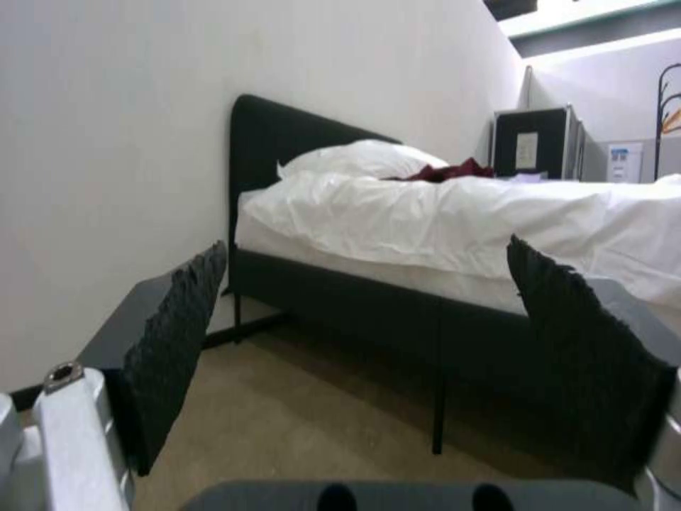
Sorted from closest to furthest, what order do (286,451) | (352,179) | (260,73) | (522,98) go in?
(286,451) → (352,179) → (260,73) → (522,98)

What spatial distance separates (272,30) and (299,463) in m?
1.360

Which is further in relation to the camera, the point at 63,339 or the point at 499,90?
the point at 499,90

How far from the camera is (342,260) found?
1078mm

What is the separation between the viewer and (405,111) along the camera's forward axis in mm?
2503

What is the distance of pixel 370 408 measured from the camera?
1105 mm

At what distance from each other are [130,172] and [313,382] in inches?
33.23

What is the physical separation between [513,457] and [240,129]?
131.2 cm

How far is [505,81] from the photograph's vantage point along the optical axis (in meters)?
4.279

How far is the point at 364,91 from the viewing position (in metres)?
2.103

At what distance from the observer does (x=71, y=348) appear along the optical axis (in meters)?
1.104

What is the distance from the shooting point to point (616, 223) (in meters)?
0.650

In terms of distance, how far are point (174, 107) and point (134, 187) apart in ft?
0.872

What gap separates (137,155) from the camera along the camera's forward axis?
1.201 meters

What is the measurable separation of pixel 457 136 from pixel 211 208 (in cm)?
254.9

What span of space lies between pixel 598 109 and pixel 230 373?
16.642 ft

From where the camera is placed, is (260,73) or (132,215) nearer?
(132,215)

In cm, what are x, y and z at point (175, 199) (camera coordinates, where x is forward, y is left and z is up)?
(132.1, 63.2, 16.2)

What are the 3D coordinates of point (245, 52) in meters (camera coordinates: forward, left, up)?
(1.468, 0.406, 0.650)

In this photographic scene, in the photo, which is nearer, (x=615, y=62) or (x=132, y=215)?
(x=132, y=215)

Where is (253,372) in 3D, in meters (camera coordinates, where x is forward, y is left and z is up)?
(1.303, 0.328, -0.328)

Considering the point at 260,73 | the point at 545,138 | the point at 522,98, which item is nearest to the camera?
the point at 260,73

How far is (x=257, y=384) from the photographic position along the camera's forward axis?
1.227 m
